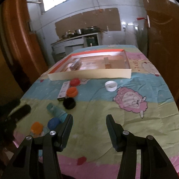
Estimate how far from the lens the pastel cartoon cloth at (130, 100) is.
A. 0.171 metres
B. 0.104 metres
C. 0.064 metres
A
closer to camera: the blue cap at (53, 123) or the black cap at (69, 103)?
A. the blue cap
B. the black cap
A
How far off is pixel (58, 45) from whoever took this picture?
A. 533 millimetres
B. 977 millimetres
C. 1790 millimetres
C
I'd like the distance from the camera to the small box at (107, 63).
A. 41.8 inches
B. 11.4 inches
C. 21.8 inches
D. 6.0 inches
B
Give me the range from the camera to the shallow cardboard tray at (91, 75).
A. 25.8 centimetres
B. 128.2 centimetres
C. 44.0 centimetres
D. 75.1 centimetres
A
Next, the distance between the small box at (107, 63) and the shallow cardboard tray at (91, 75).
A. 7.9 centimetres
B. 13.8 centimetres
A
